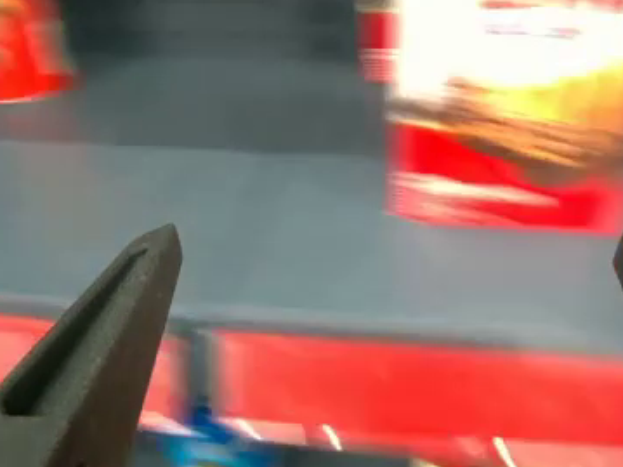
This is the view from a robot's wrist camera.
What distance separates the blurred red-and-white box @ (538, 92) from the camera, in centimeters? Looks like 22.3 cm.
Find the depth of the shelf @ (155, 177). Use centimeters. It's 31.3 cm away.
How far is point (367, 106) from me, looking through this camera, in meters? Point (367, 106) sits about 0.363 m away.
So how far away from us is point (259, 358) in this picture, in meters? Around 0.222 m.
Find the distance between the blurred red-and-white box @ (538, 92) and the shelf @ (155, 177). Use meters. ~0.197 m
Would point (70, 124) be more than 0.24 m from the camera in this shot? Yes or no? Yes
